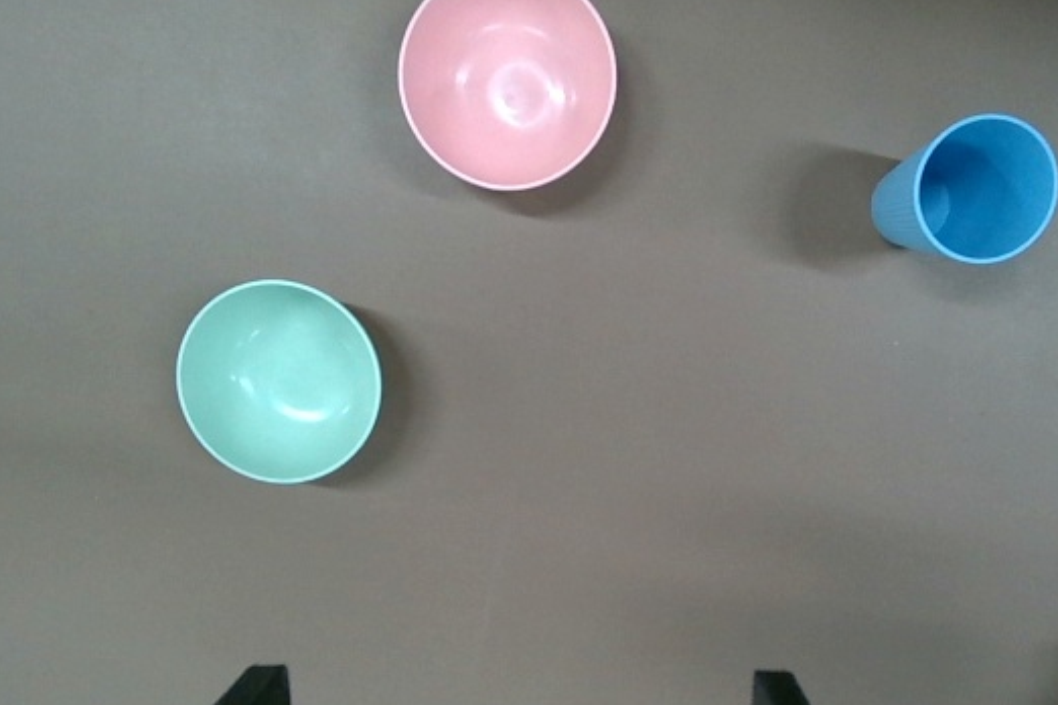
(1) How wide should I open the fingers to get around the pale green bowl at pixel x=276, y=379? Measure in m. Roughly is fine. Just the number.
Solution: 0.13
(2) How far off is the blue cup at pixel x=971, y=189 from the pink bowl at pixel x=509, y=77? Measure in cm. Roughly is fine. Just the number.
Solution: 31
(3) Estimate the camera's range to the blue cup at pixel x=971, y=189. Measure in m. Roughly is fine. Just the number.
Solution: 0.51
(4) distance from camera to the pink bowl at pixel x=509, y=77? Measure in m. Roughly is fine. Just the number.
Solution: 0.52
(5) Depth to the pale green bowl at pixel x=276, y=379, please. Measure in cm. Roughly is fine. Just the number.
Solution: 56
